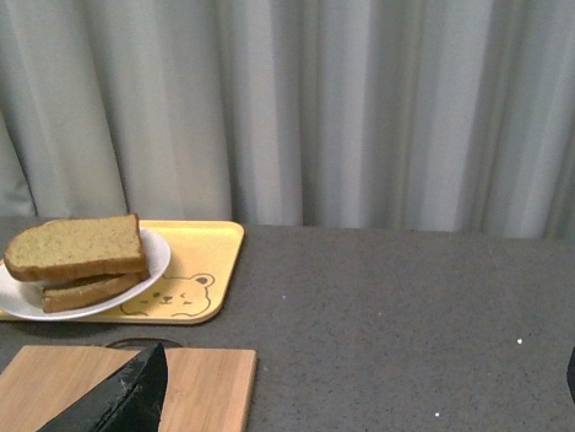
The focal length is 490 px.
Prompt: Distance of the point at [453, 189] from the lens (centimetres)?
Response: Approximately 69.5 centimetres.

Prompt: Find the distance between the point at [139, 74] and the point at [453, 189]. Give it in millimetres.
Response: Somewhere around 460 millimetres.

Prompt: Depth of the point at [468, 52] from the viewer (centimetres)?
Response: I'd estimate 61.0 centimetres.

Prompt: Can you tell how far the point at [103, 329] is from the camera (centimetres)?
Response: Around 55.0 centimetres.

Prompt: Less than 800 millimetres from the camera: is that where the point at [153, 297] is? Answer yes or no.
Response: Yes

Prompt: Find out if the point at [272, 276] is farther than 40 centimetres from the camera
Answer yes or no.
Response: Yes

